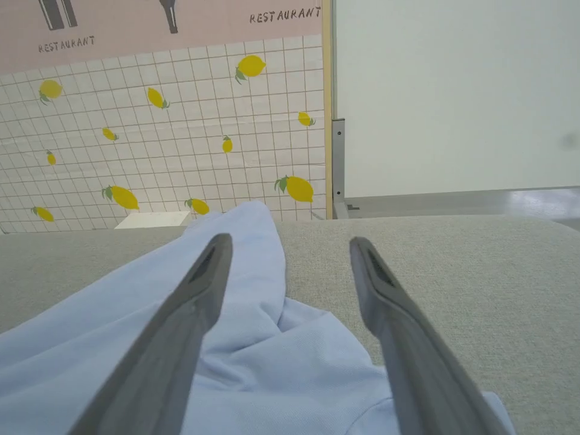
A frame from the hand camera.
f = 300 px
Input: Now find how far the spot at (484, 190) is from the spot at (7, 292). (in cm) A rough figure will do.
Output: 127 cm.
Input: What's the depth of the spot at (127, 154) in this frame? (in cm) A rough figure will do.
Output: 90 cm.
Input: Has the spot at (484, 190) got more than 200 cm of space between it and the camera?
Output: No.
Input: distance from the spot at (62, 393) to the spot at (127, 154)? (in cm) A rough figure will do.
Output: 84 cm.
